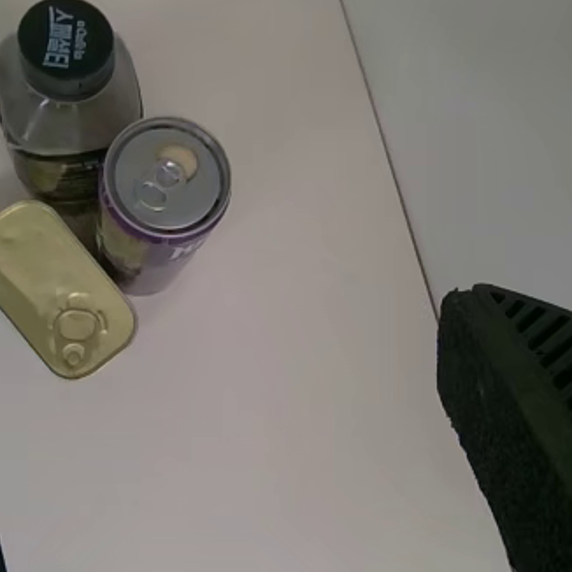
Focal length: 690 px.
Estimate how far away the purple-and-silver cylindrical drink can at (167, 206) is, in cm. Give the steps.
Real span ≈ 5.1 cm
Edges: (101, 202), (223, 211)
Span in the image = sqrt((223 - 101)^2 + (211 - 202)^2) = 122 px
Depth = focal length * real span / span in the image = 690 * 5.1 / 122 = 28.8 cm
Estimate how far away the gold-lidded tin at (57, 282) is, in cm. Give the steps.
Real span ≈ 5.4 cm
Edges: (11, 319), (91, 256)
Span in the image = sqrt((91 - 11)^2 + (319 - 256)^2) = 102 px
Depth = focal length * real span / span in the image = 690 * 5.4 / 102 = 36.5 cm
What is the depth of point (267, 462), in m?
0.428
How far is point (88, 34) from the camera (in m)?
0.283
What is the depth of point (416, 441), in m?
0.454
